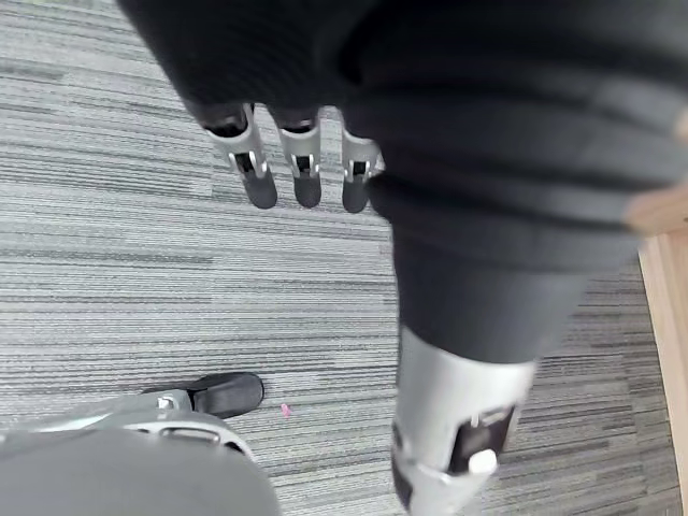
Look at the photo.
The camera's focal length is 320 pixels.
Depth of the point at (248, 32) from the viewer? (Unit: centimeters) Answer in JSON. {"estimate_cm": 5.1}
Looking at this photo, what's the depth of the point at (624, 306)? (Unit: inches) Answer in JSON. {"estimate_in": 32.5}
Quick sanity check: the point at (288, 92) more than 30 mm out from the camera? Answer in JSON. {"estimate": true}
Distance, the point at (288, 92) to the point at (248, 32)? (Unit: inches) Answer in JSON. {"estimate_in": 0.7}
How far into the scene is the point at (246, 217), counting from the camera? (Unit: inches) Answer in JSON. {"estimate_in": 23.7}
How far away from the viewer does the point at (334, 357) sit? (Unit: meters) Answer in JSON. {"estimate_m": 0.597}
